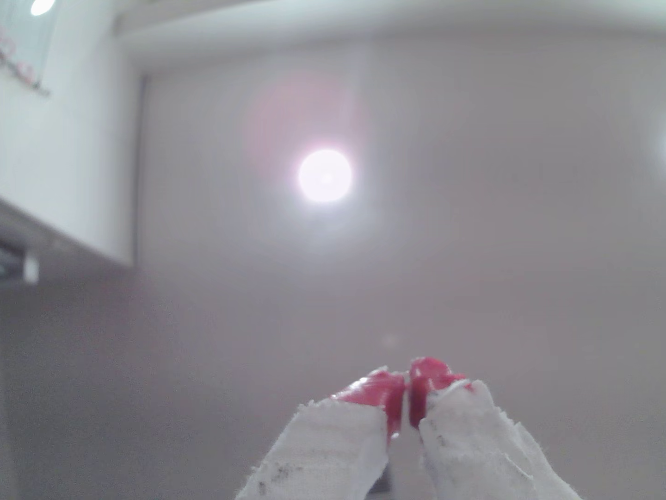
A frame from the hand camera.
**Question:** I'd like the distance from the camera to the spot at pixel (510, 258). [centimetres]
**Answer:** 179.8 cm

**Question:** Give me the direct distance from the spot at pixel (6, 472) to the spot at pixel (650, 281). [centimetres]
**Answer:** 272.9 cm

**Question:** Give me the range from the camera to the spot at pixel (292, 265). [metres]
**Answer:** 1.939 m

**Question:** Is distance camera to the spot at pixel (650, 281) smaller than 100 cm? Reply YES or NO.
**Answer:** NO

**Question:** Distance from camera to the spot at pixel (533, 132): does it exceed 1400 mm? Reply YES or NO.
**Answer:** YES

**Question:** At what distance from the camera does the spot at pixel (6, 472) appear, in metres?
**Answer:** 1.939 m

